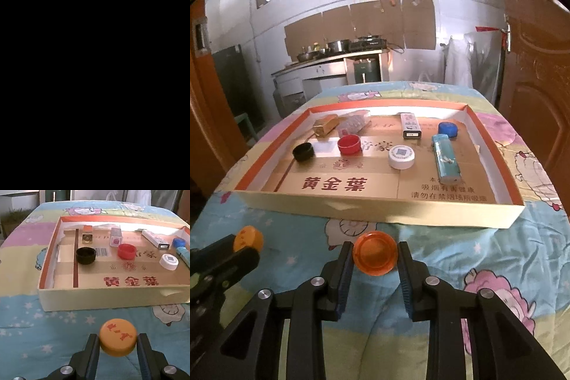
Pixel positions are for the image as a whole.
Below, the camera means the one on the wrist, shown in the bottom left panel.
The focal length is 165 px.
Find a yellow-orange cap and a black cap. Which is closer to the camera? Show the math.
Yellow-orange cap: at (118, 337), depth ≈ 11.9 cm
Black cap: at (85, 255), depth ≈ 23.5 cm
Depths: 11.9 < 23.5
Closer to the camera: yellow-orange cap
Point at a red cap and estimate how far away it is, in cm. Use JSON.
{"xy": [126, 250], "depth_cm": 25.7}
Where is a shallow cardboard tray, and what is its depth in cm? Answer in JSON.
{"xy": [137, 296], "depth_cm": 17.8}
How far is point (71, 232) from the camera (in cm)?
30.2
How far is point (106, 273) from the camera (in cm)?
22.5
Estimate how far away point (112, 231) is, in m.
0.280
